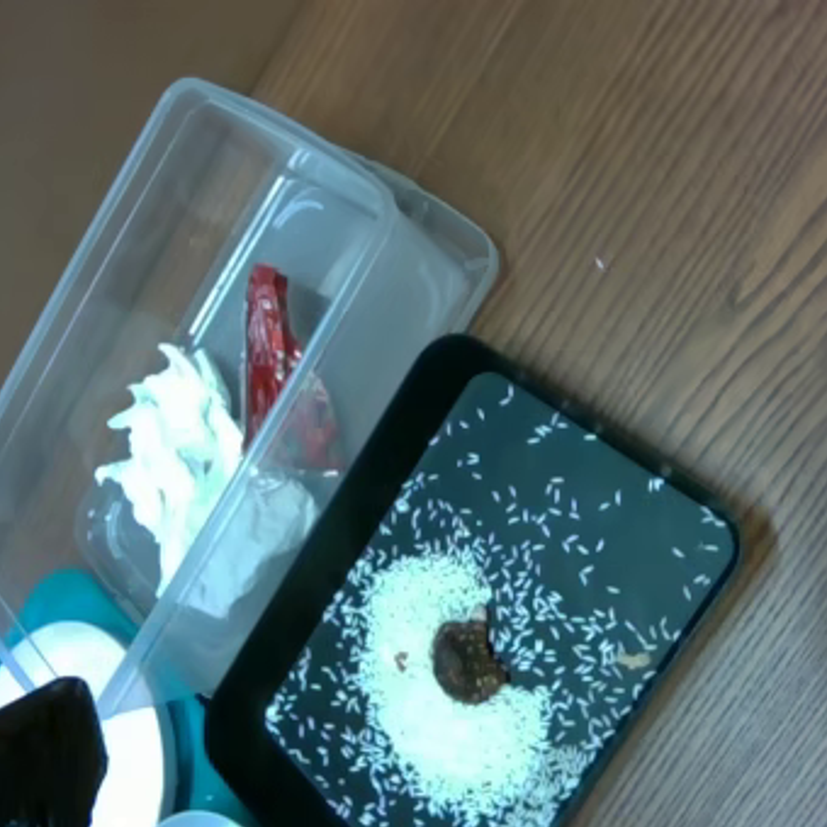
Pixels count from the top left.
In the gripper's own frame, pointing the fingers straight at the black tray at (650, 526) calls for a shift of 8 cm right and 13 cm down.
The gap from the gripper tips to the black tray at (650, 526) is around 30 cm.
